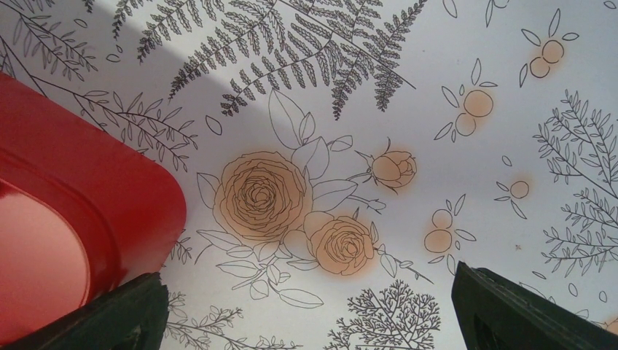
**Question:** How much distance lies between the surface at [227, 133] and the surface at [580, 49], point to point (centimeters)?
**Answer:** Best guess: 15.1 cm.

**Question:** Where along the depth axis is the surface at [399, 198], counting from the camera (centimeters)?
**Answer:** 13.6 cm.

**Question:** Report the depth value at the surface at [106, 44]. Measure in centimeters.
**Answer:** The surface at [106, 44] sits about 12.1 cm away.

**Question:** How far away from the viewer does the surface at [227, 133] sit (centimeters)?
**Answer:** Roughly 12.8 cm from the viewpoint.

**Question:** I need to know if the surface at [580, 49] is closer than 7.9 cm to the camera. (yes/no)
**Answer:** No.

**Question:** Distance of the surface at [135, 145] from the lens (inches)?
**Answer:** Maybe 5.0 in.

